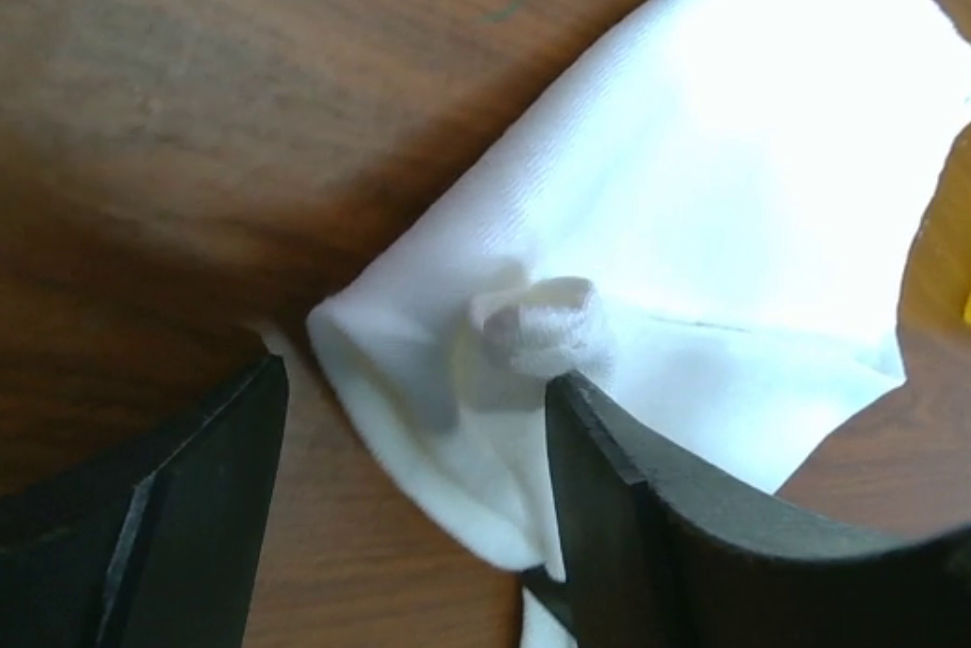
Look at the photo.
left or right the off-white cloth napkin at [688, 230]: right
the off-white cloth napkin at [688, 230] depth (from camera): 21.7 centimetres
